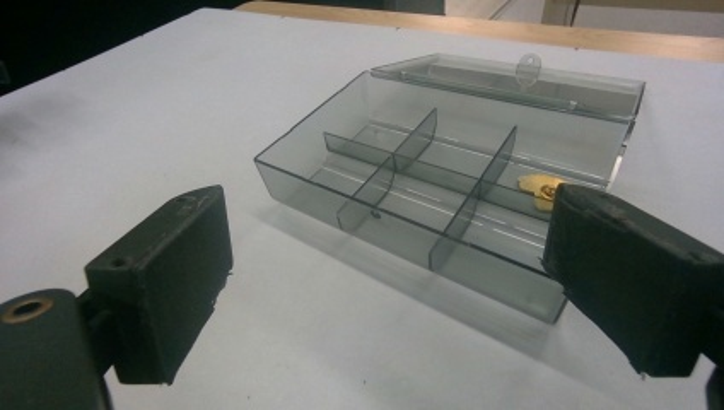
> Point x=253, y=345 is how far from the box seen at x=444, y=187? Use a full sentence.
As the crow flies, the box seen at x=444, y=187 to point x=253, y=345 is 14cm.
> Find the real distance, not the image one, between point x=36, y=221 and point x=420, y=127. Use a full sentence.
The segment joining point x=36, y=221 and point x=420, y=127 has a length of 30cm.
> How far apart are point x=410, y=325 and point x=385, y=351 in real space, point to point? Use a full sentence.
The distance from point x=410, y=325 to point x=385, y=351 is 2cm.
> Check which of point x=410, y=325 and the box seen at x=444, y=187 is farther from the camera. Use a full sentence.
Of the pair point x=410, y=325 and the box seen at x=444, y=187, the one farther out is the box seen at x=444, y=187.
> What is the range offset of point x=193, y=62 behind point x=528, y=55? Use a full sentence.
The front-to-back separation from point x=528, y=55 back to point x=193, y=62 is 13cm.
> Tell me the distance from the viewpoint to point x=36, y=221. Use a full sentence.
As far as I can tell, point x=36, y=221 is 29cm from the camera.
